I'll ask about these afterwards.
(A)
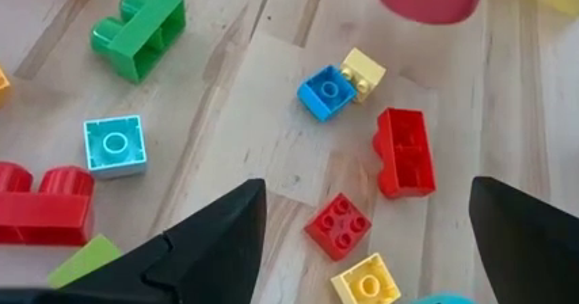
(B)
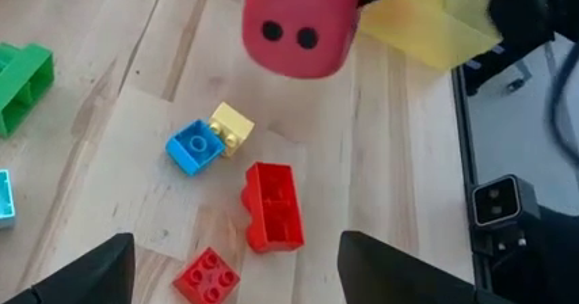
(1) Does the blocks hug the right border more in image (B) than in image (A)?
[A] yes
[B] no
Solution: B
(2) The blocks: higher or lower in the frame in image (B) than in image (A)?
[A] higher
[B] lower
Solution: B
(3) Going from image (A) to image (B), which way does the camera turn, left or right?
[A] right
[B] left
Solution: A
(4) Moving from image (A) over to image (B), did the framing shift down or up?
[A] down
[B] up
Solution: B
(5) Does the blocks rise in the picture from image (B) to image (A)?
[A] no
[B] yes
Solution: B
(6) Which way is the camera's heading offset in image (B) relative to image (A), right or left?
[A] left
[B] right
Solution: B
